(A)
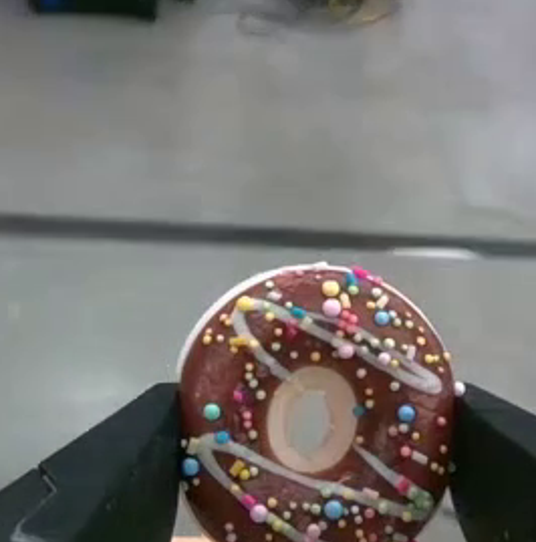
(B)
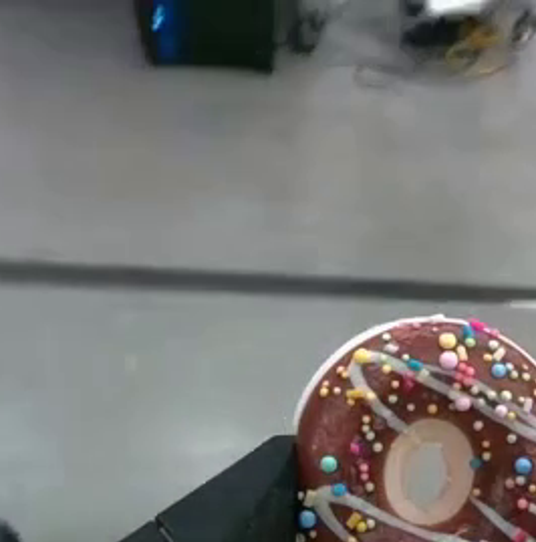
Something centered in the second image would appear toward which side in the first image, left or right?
left
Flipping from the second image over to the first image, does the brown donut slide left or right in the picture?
left
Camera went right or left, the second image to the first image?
right
